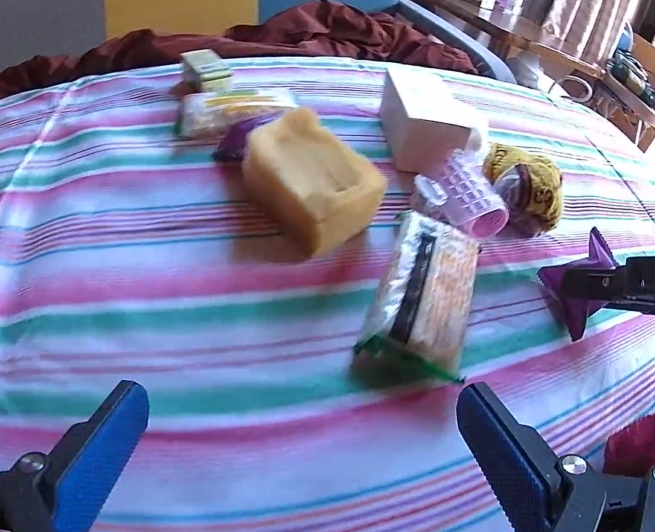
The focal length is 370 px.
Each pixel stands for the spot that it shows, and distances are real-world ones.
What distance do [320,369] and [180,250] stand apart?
0.338 ft

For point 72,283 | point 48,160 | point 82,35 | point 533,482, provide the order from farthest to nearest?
point 82,35 > point 48,160 > point 72,283 > point 533,482

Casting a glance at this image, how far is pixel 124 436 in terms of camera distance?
8.6 centimetres

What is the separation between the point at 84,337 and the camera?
15.5 cm

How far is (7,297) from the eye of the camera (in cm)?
16.2

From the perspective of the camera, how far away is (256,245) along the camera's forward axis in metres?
0.210

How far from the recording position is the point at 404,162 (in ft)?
0.903

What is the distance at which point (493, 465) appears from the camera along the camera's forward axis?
0.270 ft

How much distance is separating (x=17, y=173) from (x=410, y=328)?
316mm

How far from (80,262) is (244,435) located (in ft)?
0.451

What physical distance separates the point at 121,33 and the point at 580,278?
986mm

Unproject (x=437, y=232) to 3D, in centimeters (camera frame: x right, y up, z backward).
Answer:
(6.6, 2.0, -21.4)

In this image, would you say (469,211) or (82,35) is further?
(82,35)

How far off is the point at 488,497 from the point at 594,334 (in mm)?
145

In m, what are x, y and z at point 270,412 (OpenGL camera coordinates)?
(-0.024, -0.064, -0.152)

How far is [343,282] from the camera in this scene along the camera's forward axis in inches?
8.03

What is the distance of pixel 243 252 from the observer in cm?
20.5

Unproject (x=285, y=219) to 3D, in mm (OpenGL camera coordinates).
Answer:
(-24, 27, -210)

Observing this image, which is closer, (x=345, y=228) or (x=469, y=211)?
(x=345, y=228)

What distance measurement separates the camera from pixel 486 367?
18.3 cm

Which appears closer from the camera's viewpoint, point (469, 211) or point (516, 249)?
point (469, 211)

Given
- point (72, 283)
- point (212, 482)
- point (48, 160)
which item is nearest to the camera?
point (212, 482)

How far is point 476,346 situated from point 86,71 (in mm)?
506
